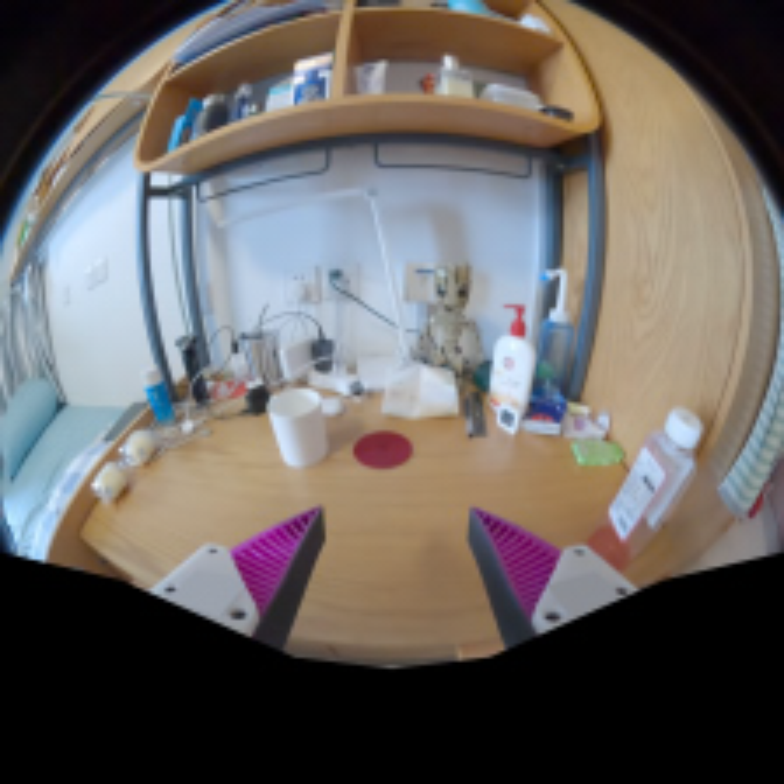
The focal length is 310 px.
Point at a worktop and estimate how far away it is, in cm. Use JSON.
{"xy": [393, 491], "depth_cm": 37.5}
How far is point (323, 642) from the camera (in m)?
0.198
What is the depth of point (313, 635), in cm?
20.4
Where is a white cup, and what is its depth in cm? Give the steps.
Pixel: (302, 428)
Edge pixels: (276, 433), (324, 422)
Size in the image = √((324 - 276)² + (433 - 422)²) = 49 px
True size ≈ 6.6 cm
Depth = focal length × true size / size in the image = 310 × 6.6 / 49 = 41.8 cm
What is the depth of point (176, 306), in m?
0.623
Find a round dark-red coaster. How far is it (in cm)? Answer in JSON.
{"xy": [383, 449], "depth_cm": 44.8}
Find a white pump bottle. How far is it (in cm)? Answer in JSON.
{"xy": [516, 365], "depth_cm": 46.0}
